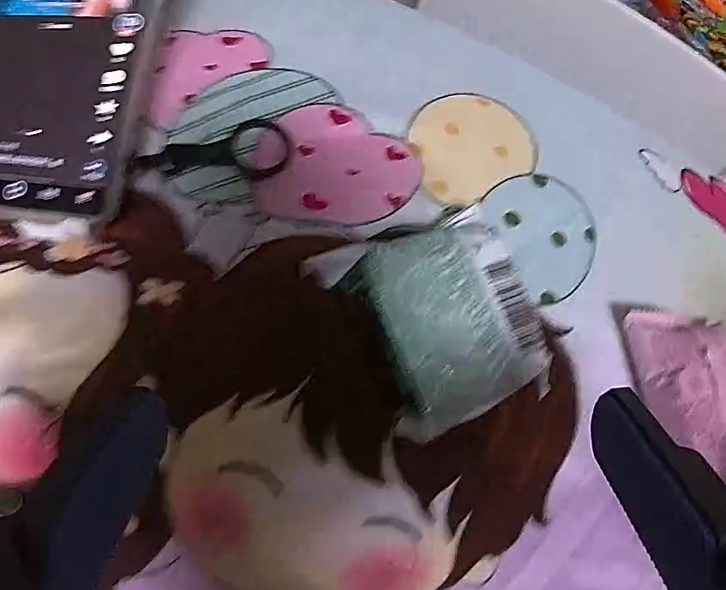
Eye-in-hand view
(1) Tell me the distance from the viewpoint to the point at 70,12. Measure in millimeters. A rough figure will do.
Solution: 152 mm from the camera.
(2) How far back from the lens is the point at 399,81? Measure in millimeters. A rough figure will do.
Solution: Roughly 221 mm.
(3) Distance from the point at 450,20 to the point at 704,346? Measure in millimeters. A rough figure will do.
Solution: Estimated: 230 mm.
(4) Say how far the point at 469,479 is from the point at 685,69. Measure in millimeters. A rough figure will do.
Solution: 261 mm or so.
(5) Range to the point at 704,346? Measure in millimeters. A rough figure will do.
Solution: 177 mm, roughly.
(6) Work out how far the point at 685,69 is from the camera's viewpoint. Measure in millimeters. A rough figure will do.
Solution: 248 mm or so.
(7) Which sits further from the lens, the point at 469,479 or the point at 642,280?
Solution: That would be the point at 642,280.
